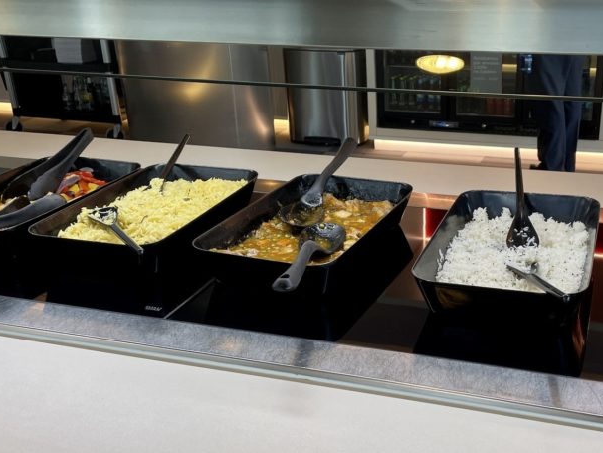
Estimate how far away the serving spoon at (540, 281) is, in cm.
77.7
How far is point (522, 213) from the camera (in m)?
0.966
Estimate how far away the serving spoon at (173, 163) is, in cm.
119.7
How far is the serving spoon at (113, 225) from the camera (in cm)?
100.1
